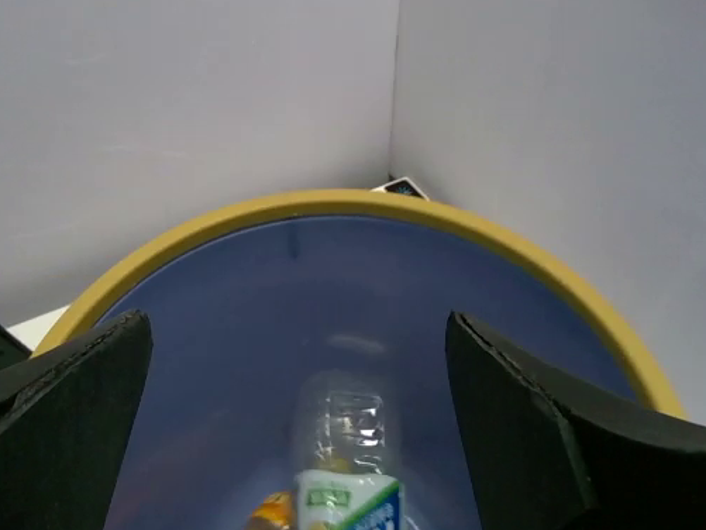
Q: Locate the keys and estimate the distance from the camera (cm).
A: This photo doesn't show any keys.
Q: what is distance of the bin at (292,206) to the camera
In cm, please.
A: The distance from the camera to the bin at (292,206) is 27.1 centimetres.
